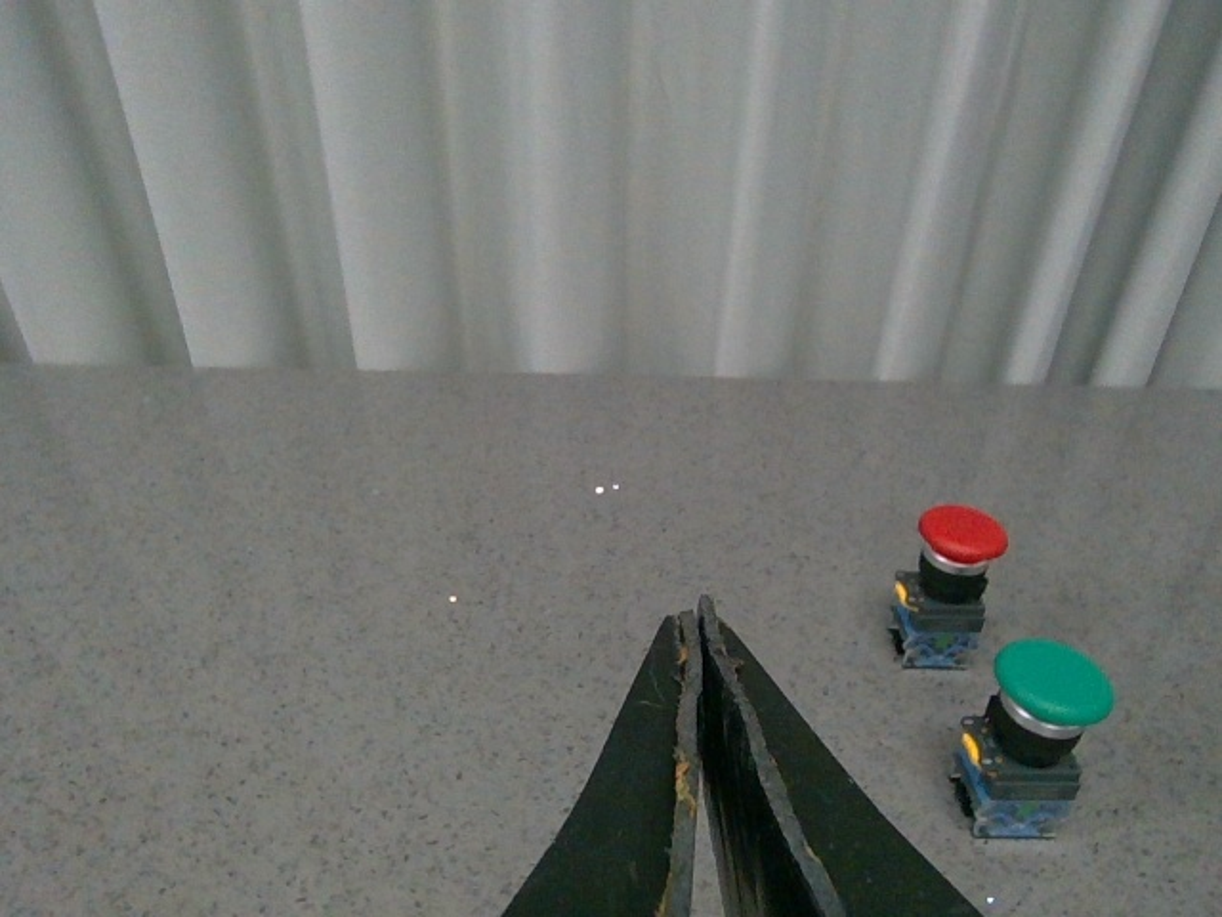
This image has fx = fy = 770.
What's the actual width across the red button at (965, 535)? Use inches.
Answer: 1.5 inches
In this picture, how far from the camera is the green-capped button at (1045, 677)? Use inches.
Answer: 10.5 inches
